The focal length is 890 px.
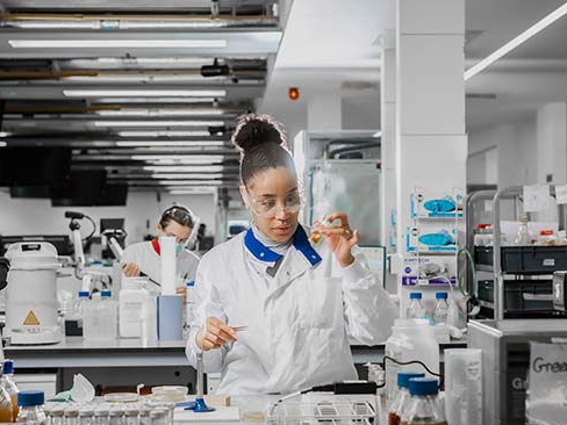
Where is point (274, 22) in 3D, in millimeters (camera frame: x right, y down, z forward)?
(-74, -1604, 7527)

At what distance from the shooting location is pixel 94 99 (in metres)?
11.5

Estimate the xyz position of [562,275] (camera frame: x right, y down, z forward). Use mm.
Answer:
(866, 196, 2763)

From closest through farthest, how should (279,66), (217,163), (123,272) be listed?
(123,272)
(279,66)
(217,163)

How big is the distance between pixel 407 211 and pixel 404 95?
0.76 m

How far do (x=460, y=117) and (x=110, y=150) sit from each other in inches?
475

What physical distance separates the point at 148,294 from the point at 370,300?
91.4 inches

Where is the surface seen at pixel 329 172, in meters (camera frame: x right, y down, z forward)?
(0.41, -0.36, 7.91)

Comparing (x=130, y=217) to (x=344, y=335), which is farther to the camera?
(x=130, y=217)

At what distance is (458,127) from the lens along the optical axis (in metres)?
5.82

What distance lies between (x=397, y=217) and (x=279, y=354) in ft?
11.2

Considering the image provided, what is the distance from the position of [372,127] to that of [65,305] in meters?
7.76

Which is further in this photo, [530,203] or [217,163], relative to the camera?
[217,163]

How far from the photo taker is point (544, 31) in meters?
7.42

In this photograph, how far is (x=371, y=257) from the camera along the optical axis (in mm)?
5620

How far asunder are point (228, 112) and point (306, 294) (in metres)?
9.55

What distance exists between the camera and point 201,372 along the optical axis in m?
2.50

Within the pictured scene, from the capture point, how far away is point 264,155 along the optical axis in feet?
9.05

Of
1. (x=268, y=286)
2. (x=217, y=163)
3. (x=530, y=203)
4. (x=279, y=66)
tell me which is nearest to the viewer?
(x=268, y=286)

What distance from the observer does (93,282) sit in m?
6.00

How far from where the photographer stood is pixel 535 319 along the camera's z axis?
6.59ft

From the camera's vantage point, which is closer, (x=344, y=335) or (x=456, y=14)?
(x=344, y=335)

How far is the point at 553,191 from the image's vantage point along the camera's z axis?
6.06m
